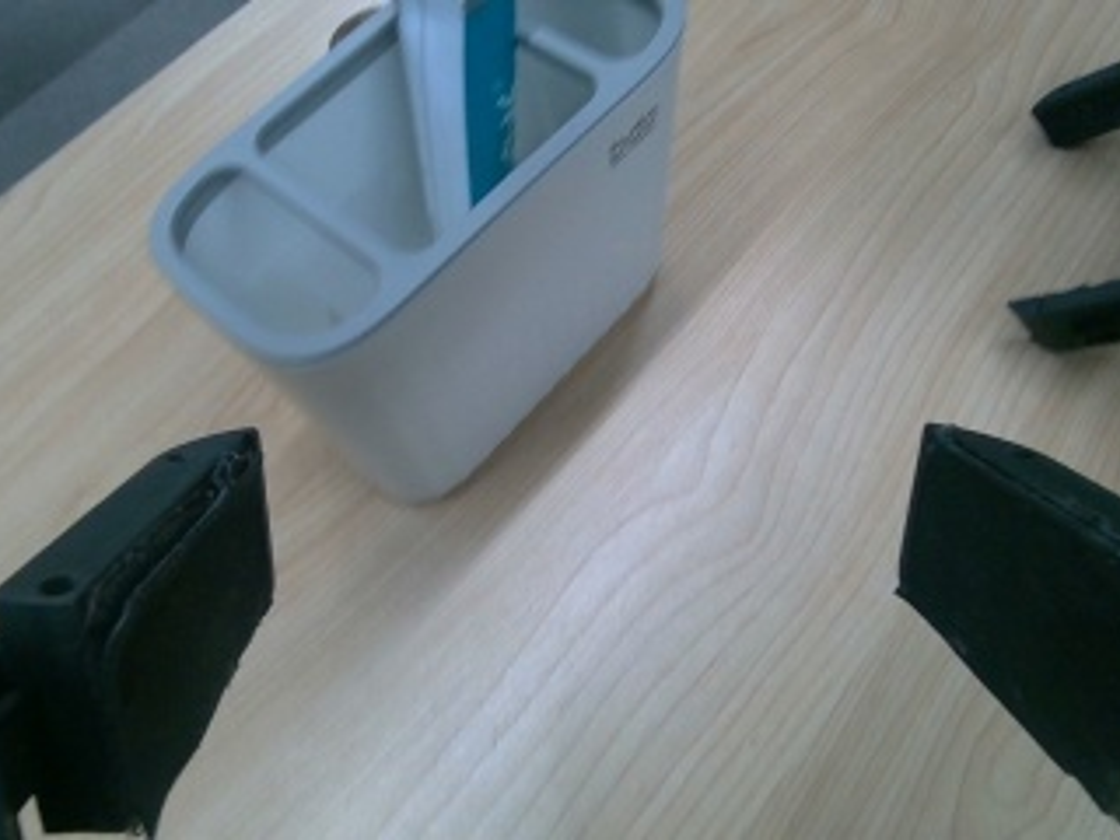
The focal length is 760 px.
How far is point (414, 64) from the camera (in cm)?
21.0
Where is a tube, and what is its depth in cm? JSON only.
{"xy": [477, 85], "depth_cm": 20.4}
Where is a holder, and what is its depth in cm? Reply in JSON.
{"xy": [467, 295], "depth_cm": 19.1}
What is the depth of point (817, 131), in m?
0.322
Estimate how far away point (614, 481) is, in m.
0.265
